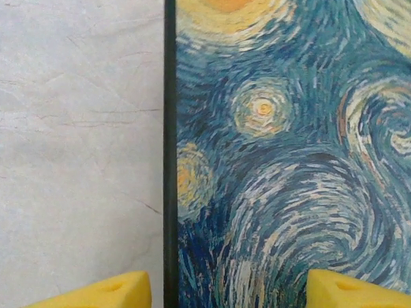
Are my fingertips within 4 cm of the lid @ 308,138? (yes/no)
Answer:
no
